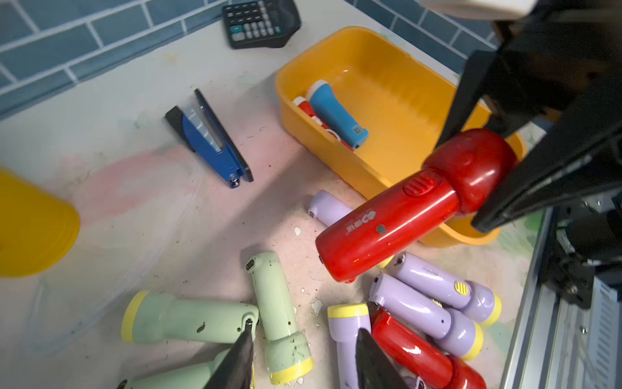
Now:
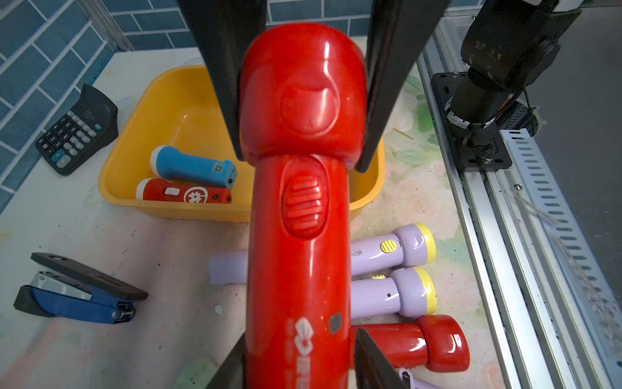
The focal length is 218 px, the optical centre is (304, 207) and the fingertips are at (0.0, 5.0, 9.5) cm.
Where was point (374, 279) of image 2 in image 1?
[433, 302]
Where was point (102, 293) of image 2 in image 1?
[230, 155]
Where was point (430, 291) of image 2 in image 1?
[477, 344]
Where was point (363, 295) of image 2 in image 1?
[421, 305]
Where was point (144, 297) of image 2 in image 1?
[250, 180]
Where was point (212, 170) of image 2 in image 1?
[352, 128]
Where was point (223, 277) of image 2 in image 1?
[319, 210]
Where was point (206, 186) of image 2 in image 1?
[337, 136]
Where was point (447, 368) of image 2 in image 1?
out of view
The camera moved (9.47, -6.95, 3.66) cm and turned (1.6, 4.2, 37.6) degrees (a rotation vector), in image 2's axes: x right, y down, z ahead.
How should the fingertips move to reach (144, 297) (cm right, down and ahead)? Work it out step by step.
Match in image 1: (250, 180)
Lens distortion: small
Without the rotation = (250, 180) rotated by (-1.6, -4.2, -37.6) degrees = (230, 230)
Shift in x = 230 - 144 = 86 px
Pixels from centre = 230 - 304 = -74 px
Depth = (focal length * move right - pixels from centre * move ahead) / shift = (218 * 9.47 - (-74) * 3.66) / 86 = (2064.46 - (-270.84)) / 86 = 2335.3 / 86 = 27.2 cm
Right of the camera ~ -19.9 cm
Down from the camera ~ 10.4 cm
From the fingertips = (right, down, depth) - fingertips = (-19.9, 10.4, 27.2) - (0.0, 5.0, 9.5) = (-19.9, 5.4, 17.7) cm
If I closed now, would that point be between the fingertips? no
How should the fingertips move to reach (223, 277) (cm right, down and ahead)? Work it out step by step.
Match in image 1: (319, 210)
Lens distortion: small
Without the rotation = (319, 210) rotated by (-1.6, -4.2, -37.6) degrees = (305, 211)
Shift in x = 305 - 223 = 82 px
Pixels from centre = 305 - 304 = 1 px
Depth = (focal length * move right - pixels from centre * move ahead) / shift = (218 * 9.47 - 1 * 3.66) / 82 = (2064.46 - 3.66) / 82 = 2060.8 / 82 = 25.1 cm
Right of the camera ~ -9.3 cm
Down from the camera ~ 7.4 cm
From the fingertips = (right, down, depth) - fingertips = (-9.3, 7.4, 25.1) - (0.0, 5.0, 9.5) = (-9.3, 2.4, 15.6) cm
If I closed now, would that point be between the fingertips? no
